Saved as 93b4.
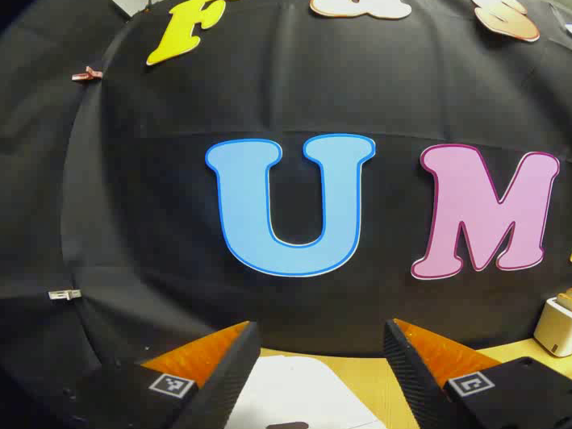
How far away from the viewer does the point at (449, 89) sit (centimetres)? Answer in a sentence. The point at (449, 89) has a depth from the camera of 37.4cm.
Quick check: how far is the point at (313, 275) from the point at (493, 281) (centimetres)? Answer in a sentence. Going straight from the point at (313, 275) to the point at (493, 281) covers 42.1cm.
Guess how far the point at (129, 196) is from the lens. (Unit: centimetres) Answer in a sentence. In this image, the depth of the point at (129, 196) is roughly 59.6cm.
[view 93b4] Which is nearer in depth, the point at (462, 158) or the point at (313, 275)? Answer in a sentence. When the point at (462, 158) and the point at (313, 275) are compared by distance to the camera, the closer is the point at (462, 158).
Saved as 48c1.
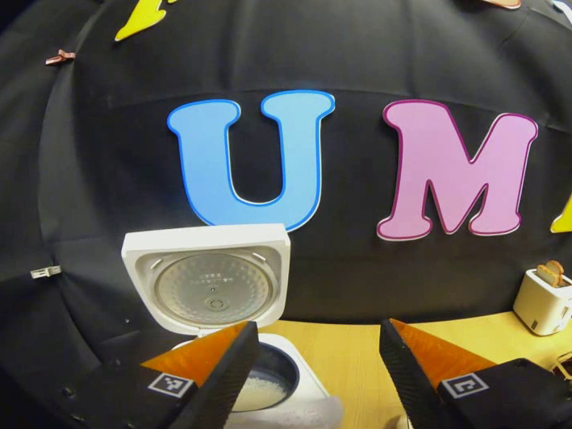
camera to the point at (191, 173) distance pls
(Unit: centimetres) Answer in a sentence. The point at (191, 173) lies at roughly 50.6cm from the camera.
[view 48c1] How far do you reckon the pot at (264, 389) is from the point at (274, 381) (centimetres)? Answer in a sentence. Taking depth into account, the pot at (264, 389) and the point at (274, 381) are 3.0cm apart.
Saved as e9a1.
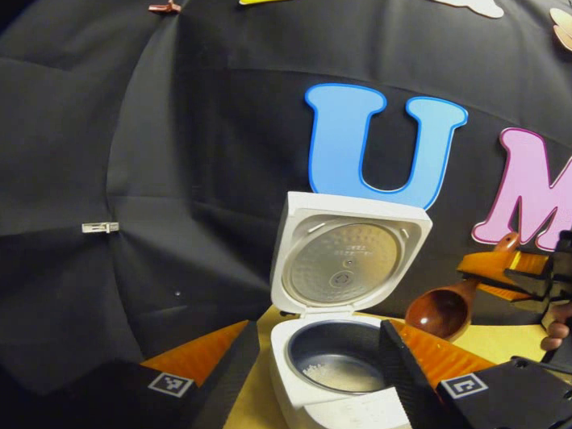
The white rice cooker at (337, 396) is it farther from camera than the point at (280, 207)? No.
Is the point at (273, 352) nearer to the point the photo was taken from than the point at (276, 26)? Yes.
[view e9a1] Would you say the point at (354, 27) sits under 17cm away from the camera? No.
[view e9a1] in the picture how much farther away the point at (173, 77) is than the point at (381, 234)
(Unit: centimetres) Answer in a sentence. The camera's distance to the point at (173, 77) is greater than its distance to the point at (381, 234) by 18.0cm.
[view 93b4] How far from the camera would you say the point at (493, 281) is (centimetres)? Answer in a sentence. The point at (493, 281) has a depth from the camera of 42.9cm.
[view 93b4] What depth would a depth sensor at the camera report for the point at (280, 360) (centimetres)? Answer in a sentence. The camera is separated from the point at (280, 360) by 42.2cm.
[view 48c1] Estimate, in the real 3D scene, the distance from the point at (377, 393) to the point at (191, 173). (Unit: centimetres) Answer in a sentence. Measured in 3D, the distance from the point at (377, 393) to the point at (191, 173) is 65.8cm.
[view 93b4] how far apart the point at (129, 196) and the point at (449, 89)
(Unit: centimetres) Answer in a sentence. Between the point at (129, 196) and the point at (449, 89), the distance is 79.8cm.
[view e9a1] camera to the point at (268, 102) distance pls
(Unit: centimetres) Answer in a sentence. The depth of the point at (268, 102) is 51.7cm.
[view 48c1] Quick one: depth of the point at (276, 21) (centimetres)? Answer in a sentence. The range from the camera to the point at (276, 21) is 36.8cm.
